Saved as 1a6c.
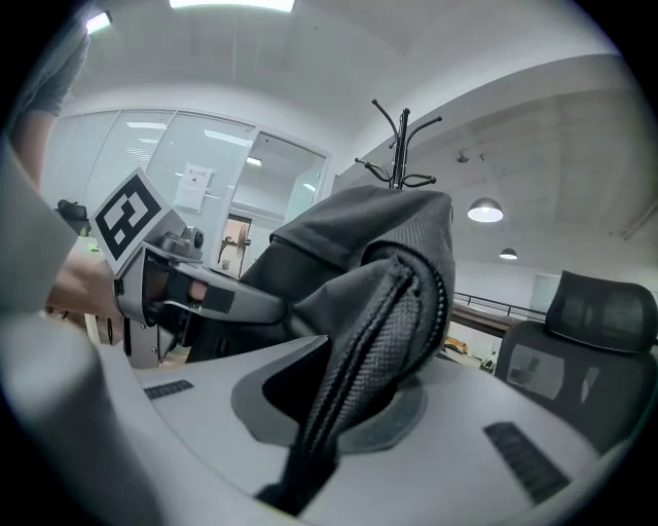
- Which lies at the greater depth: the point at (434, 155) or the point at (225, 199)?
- the point at (434, 155)
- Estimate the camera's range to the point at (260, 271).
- 0.14 meters
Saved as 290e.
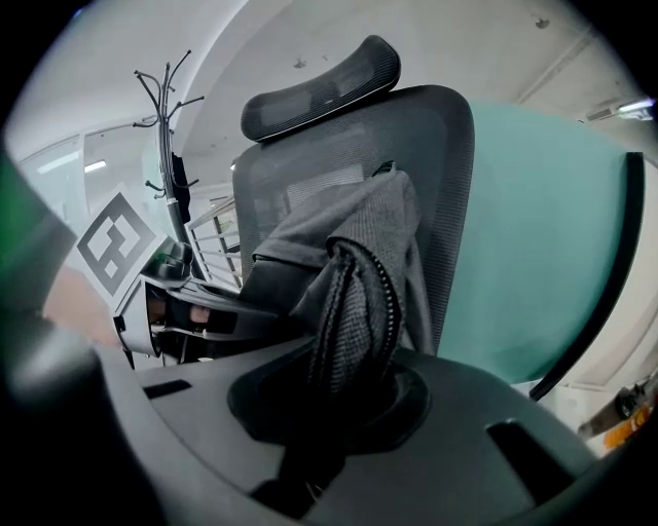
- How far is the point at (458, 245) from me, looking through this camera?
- 0.17 meters
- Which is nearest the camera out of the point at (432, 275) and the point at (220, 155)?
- the point at (432, 275)
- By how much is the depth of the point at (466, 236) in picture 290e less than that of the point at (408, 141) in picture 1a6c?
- 0.32 meters
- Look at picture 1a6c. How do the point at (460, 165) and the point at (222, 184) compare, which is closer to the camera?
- the point at (222, 184)
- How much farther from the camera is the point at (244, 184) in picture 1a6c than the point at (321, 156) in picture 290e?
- 3.02 meters
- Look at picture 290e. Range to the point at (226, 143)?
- 2.93 meters
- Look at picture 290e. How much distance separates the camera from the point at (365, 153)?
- 0.21 meters
